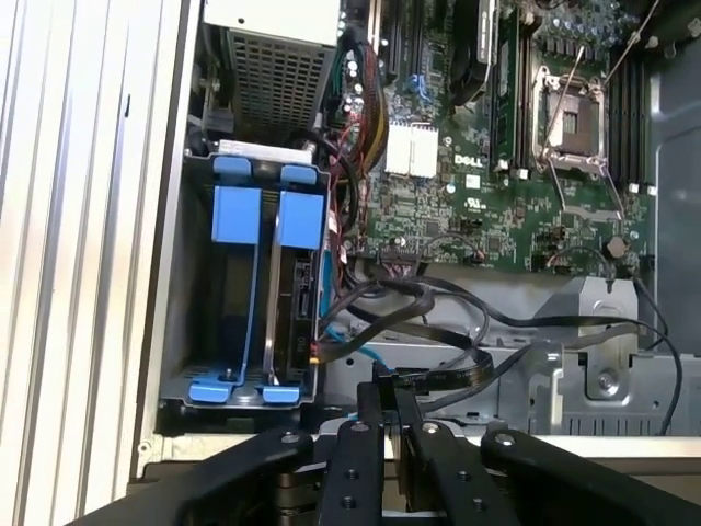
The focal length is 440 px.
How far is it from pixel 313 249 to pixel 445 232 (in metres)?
0.19

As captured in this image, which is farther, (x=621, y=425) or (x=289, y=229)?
(x=621, y=425)

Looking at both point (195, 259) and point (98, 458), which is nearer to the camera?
point (195, 259)

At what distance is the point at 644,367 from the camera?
30.6cm

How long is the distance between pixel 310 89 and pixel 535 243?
247mm

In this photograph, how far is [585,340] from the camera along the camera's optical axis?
10.14 inches

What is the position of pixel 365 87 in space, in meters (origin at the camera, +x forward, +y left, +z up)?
(0.291, -0.010, 0.122)

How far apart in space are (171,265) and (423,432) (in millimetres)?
130

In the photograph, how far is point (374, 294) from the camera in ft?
1.15

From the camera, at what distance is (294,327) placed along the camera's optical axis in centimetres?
20.7

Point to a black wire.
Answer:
(438, 378)

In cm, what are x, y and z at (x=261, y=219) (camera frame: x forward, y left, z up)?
(20.7, 4.2, 2.3)

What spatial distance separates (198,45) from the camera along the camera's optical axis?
199mm

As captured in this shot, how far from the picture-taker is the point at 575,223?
39.7 centimetres

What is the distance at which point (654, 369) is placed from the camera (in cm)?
30.8

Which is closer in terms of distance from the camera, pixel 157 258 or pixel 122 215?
pixel 157 258

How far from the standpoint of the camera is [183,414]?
0.19 metres

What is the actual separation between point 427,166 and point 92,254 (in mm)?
273
